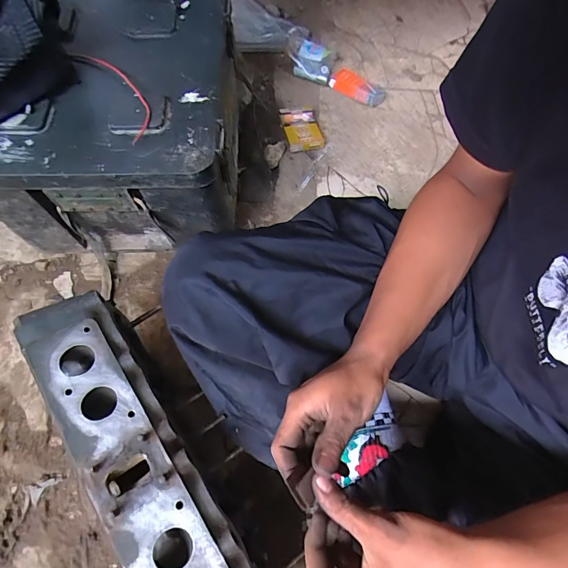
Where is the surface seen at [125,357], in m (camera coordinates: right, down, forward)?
(-0.178, 0.082, 0.423)

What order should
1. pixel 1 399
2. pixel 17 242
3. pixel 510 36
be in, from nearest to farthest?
pixel 510 36 < pixel 1 399 < pixel 17 242

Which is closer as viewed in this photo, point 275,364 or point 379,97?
point 275,364

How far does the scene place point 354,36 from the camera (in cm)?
87.7

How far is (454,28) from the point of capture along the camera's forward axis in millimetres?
870

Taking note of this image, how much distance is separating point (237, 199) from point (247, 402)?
0.430 m

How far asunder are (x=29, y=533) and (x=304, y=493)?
0.432m

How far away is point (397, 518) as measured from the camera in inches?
11.26

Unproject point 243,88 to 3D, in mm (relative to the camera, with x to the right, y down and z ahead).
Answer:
(-85, -415, 801)

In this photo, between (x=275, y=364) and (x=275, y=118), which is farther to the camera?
(x=275, y=118)

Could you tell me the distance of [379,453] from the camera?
43.3cm

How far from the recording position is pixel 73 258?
67.5 centimetres

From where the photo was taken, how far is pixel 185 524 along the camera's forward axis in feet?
1.185

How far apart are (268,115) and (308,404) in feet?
2.141

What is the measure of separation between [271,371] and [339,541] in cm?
16.3

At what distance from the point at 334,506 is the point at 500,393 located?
0.753 feet

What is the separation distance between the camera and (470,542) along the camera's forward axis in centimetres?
27.1

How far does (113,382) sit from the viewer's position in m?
0.406

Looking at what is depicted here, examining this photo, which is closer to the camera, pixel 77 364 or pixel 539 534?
pixel 539 534

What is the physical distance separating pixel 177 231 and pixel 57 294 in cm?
24.7

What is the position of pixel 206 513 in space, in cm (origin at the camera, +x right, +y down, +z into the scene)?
(-7.6, 22.7, 37.4)

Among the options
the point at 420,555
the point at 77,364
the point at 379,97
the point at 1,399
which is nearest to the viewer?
the point at 420,555

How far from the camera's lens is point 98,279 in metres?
0.662
